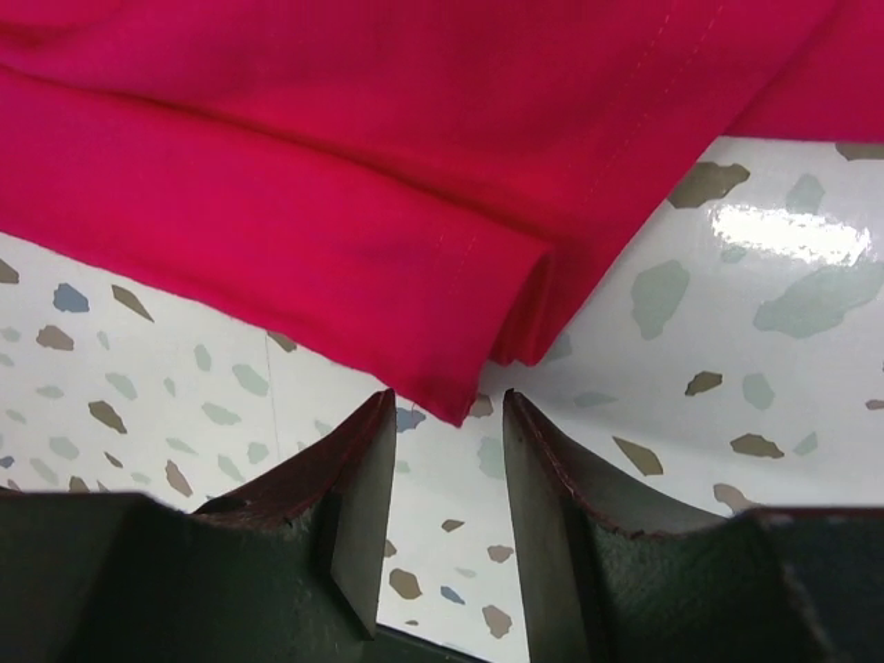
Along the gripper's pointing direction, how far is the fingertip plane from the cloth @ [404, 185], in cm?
3.3cm.
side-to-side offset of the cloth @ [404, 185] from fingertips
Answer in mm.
Left 11mm.
